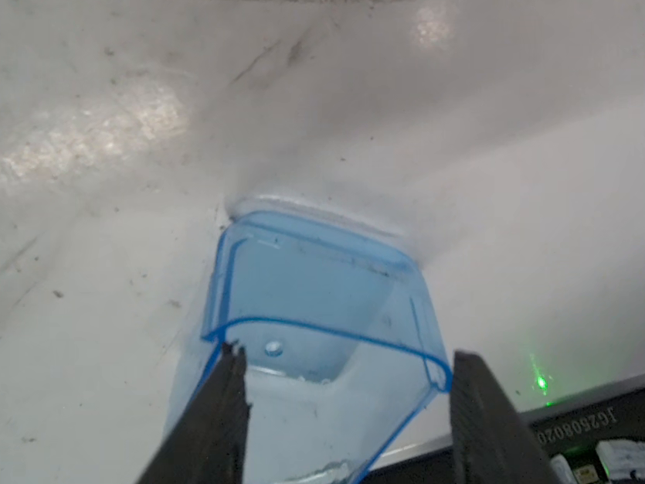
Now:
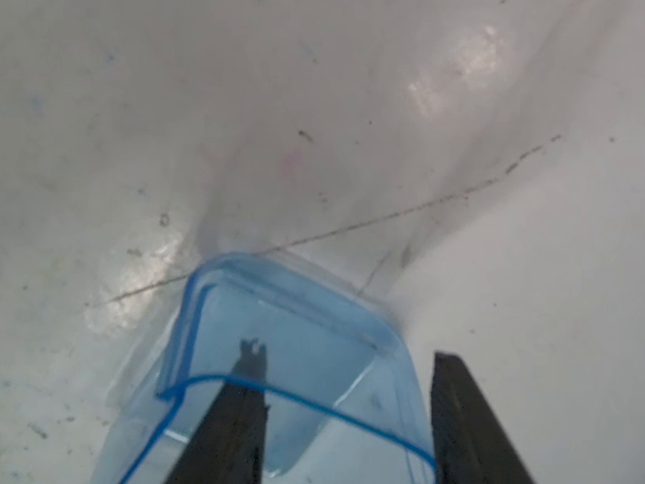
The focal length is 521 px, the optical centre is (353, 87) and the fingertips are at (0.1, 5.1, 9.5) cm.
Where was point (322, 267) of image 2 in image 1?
[203, 34]
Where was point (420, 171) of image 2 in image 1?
out of view
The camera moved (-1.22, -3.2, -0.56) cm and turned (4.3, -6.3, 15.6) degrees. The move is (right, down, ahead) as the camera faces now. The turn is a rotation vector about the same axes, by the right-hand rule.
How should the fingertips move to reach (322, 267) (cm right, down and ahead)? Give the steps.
Match in image 1: (203, 34)
Lens distortion: small, but non-square pixels can throw off triangulation
Depth ≈ 11.3 cm
Right of the camera ≈ -0.7 cm
Down from the camera ≈ 3.6 cm
From the fingertips = (right, down, depth) - fingertips = (-0.7, 3.6, 11.3) - (0.1, 5.1, 9.5) = (-0.8, -1.5, 1.8) cm
Between the fingers? no
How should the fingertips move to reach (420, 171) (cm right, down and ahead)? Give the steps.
Match in image 1: out of view, so can't triangulate
Depth ≈ 10.9 cm
Right of the camera ≈ 1.4 cm
Down from the camera ≈ 1.6 cm
From the fingertips = (right, down, depth) - fingertips = (1.4, 1.6, 10.9) - (0.1, 5.1, 9.5) = (1.3, -3.5, 1.4) cm
Between the fingers? no
